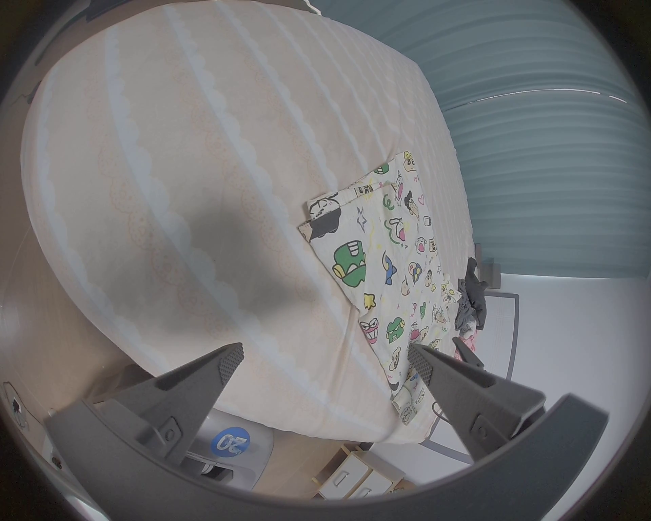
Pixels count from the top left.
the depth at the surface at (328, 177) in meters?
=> 0.184 m.
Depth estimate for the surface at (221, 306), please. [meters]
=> 0.118 m.
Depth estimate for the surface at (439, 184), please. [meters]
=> 0.490 m.
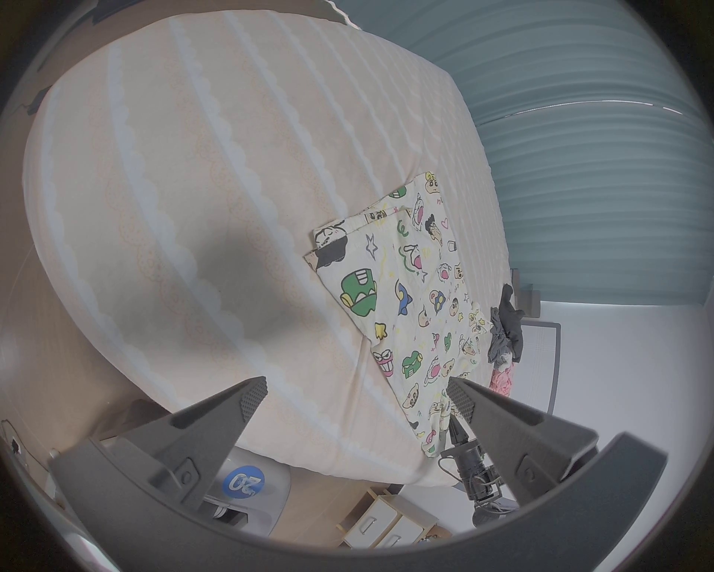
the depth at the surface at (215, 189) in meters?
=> 0.118 m.
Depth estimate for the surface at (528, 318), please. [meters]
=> 1.402 m.
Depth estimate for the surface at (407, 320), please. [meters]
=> 0.254 m.
